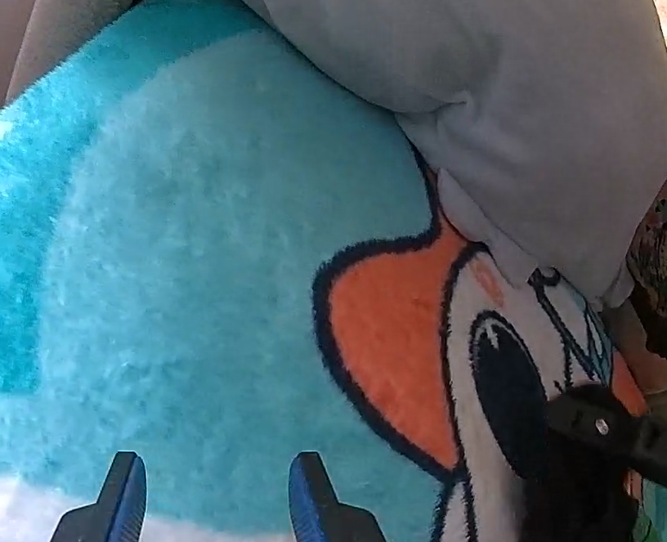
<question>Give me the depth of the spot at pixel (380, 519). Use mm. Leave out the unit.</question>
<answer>179</answer>
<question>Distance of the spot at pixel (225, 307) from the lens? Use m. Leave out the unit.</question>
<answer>0.166</answer>
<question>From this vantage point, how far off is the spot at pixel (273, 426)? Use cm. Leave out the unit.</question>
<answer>16.2</answer>
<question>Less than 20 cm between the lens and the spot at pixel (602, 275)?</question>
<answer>No</answer>
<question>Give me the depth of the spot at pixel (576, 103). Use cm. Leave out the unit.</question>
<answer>23.9</answer>
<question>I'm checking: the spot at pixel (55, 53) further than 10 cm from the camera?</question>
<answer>Yes</answer>
